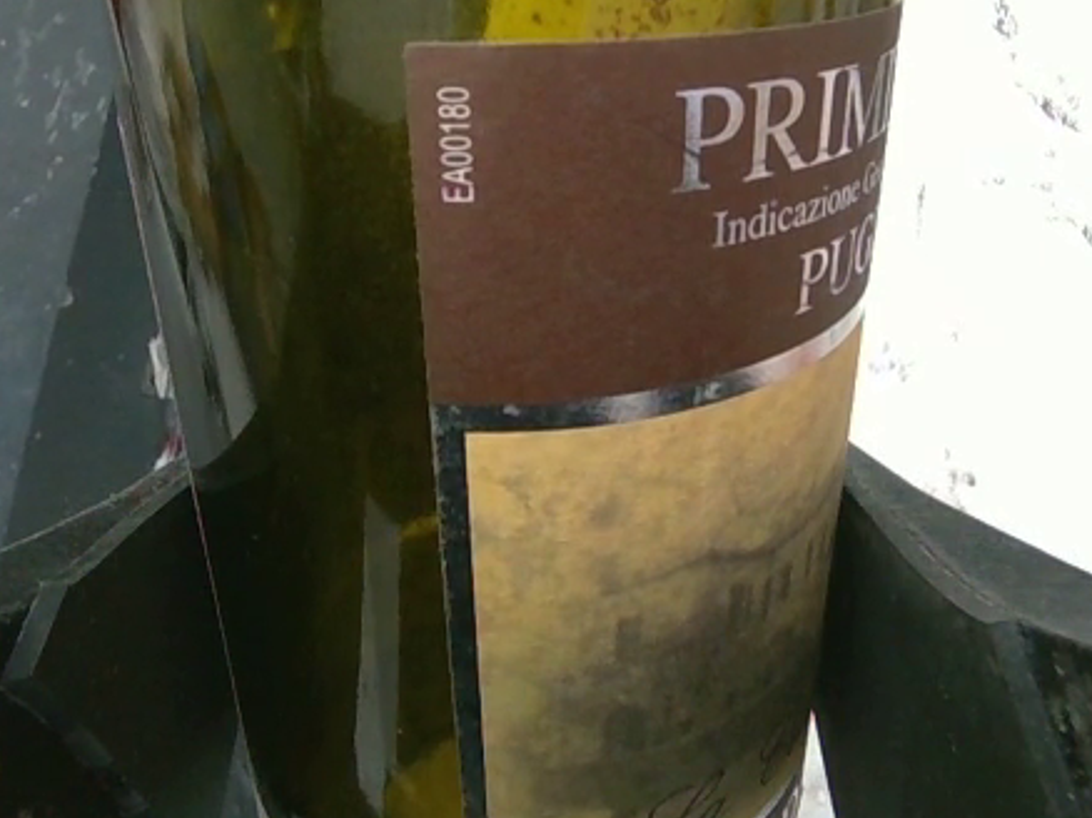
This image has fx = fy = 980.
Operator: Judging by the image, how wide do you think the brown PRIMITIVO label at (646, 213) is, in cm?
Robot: ~2.5cm
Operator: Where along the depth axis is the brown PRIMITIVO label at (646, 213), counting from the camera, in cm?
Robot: ~6.7cm
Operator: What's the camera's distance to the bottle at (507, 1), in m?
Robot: ~0.062m
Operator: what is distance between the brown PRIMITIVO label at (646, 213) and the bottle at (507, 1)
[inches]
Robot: ~0.7in
